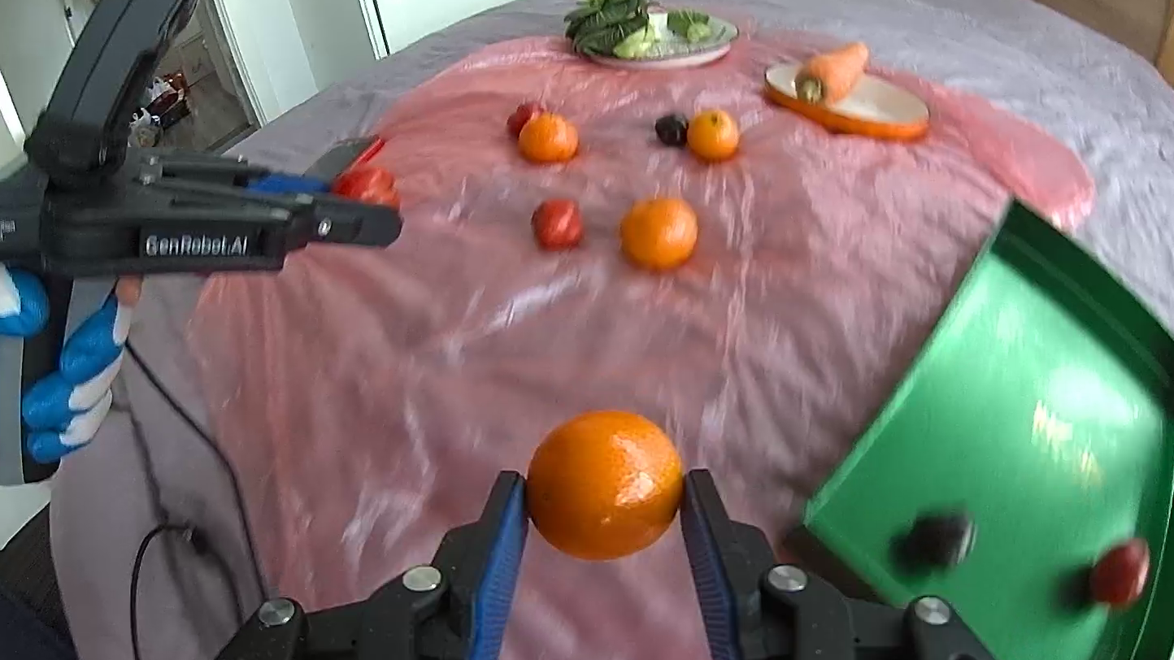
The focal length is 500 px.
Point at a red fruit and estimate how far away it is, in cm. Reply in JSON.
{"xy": [556, 221], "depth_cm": 28.8}
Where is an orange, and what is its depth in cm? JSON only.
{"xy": [606, 482], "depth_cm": 10.8}
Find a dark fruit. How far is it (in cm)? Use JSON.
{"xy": [673, 129], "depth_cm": 35.5}
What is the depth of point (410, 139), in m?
0.411
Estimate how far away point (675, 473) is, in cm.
11.7
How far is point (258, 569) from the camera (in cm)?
17.8
